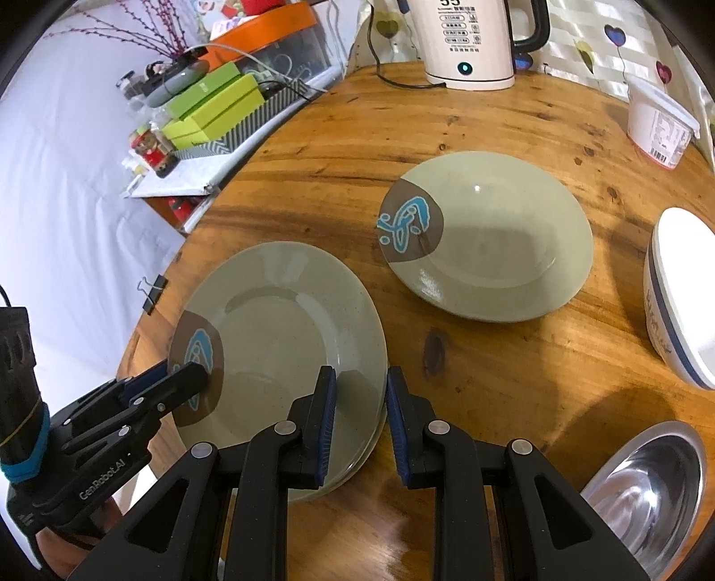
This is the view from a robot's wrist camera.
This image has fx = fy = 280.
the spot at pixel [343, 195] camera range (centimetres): 23.3
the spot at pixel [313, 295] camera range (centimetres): 14.7
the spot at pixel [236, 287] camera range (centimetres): 16.5
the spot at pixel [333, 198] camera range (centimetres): 23.5
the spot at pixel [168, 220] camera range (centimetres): 87.1
